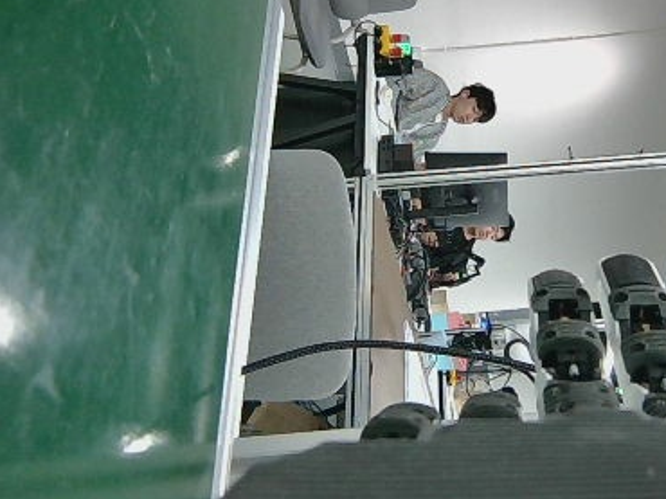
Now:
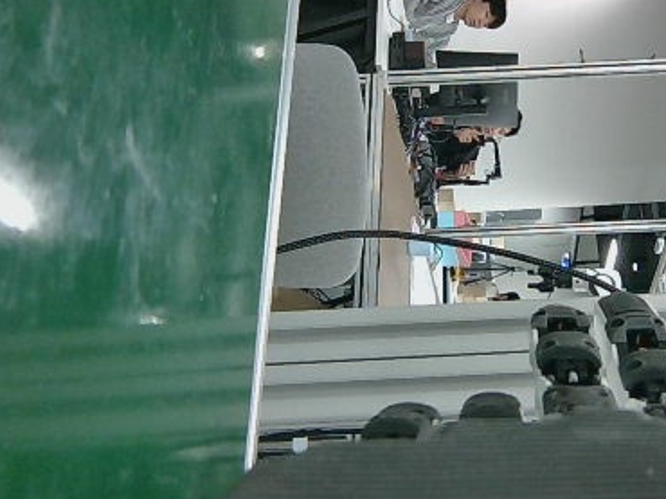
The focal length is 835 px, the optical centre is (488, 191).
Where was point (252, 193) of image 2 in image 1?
[217, 309]
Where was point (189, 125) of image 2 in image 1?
[138, 237]
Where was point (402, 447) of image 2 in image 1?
on the gripper
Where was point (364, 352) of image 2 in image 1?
hidden
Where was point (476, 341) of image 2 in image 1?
hidden
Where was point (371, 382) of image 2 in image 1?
out of view
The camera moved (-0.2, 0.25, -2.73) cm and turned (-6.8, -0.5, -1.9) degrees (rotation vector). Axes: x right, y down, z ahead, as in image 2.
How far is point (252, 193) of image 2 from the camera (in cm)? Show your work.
Same point in image 1: (217, 309)
Lens distortion: small
With the camera's turn undone = (217, 309) rotated by (6.8, 0.5, 1.9) degrees = (225, 200)
Parallax in x = 225 − 252 = -27 px
Pixels from centre = 225 − 488 = -263 px
Depth = (focal length × move right − pixels from centre × move ahead) / parallax = (835 × (-0.2) − (-263) × (-2.73)) / (-27) = (-167 − 717.99) / (-27) = -884.99 / (-27) = 32.8 cm
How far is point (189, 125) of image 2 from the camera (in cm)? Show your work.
Same point in image 1: (138, 237)
Lens distortion: small
With the camera's turn undone = (138, 237) rotated by (6.8, 0.5, 1.9) degrees = (146, 126)
Parallax in x = 146 − 189 = -43 px
Pixels from centre = 146 − 488 = -342 px
Depth = (focal length × move right − pixels from centre × move ahead) / parallax = (835 × (-0.2) − (-342) × (-2.73)) / (-43) = (-167 − 933.66) / (-43) = -1100.66 / (-43) = 25.6 cm
